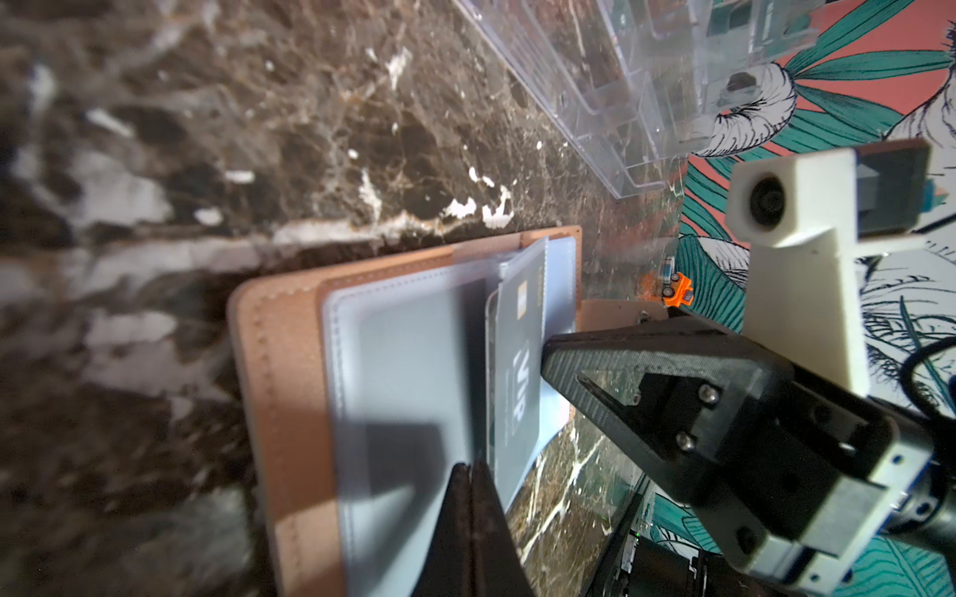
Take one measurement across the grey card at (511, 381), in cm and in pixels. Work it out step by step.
Actual size ≈ 8.7 cm
Endpoints: (507, 499), (517, 253)
Apparent size = √((517 - 507)² + (499 - 253)²) = 246 px
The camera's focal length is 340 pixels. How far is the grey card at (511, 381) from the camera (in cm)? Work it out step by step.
Distance from the camera = focal length × actual size / apparent size = 340 × 8.7 / 246 = 12.0 cm
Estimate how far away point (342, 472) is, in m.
0.075
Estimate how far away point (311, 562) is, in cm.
7.1
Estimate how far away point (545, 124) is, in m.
0.148
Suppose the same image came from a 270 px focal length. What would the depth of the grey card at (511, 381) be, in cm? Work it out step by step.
Distance from the camera = focal length × actual size / apparent size = 270 × 8.7 / 246 = 9.5 cm
